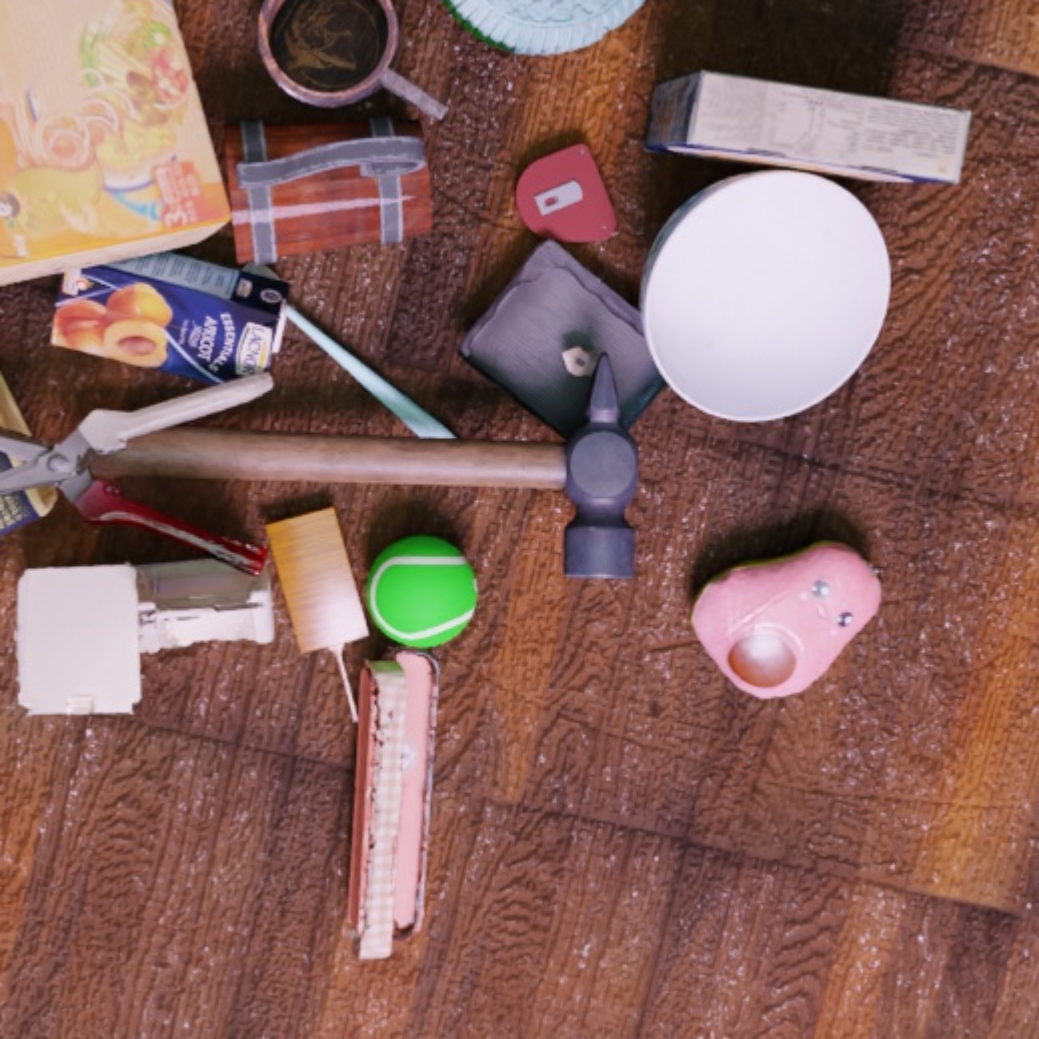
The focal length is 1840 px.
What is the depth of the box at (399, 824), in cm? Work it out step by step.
Endpoints: (399, 652), (385, 958)
Real span ~ 18.5 cm
Apparent span = sqrt((399 - 385)**2 + (958 - 652)**2) = 306 px
Distance = focal length * real span / apparent span = 1840 * 18.5 / 306 = 111.2 cm
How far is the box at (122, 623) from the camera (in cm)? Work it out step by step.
Endpoints: (15, 644), (275, 630)
Real span ~ 14.5 cm
Apparent span = sqrt((275 - 15)**2 + (644 - 630)**2) = 260 px
Distance = focal length * real span / apparent span = 1840 * 14.5 / 260 = 102.6 cm
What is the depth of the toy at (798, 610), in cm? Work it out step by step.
Endpoints: (719, 670), (857, 551)
Real span ~ 10.8 cm
Apparent span = sqrt((857 - 719)**2 + (670 - 551)**2) = 182 px
Distance = focal length * real span / apparent span = 1840 * 10.8 / 182 = 109.2 cm
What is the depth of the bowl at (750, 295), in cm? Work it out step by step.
Endpoints: (764, 169), (764, 423)
Real span ~ 14.5 cm
Apparent span = 423 - 169 = 254 px
Distance = focal length * real span / apparent span = 1840 * 14.5 / 254 = 105.0 cm
